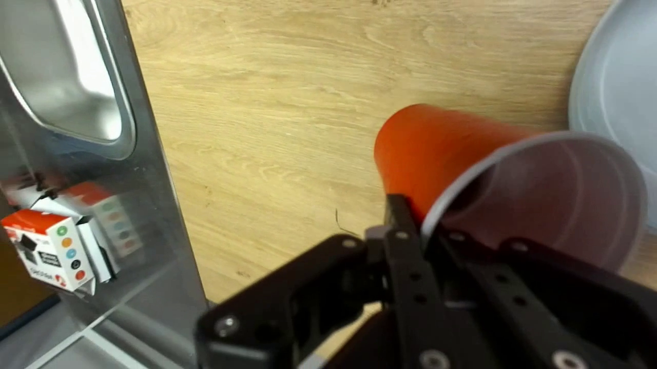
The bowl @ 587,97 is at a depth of 9.7 in.
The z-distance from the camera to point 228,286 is 25.1 in.
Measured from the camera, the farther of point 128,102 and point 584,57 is point 128,102.
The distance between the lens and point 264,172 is 18.0 in.
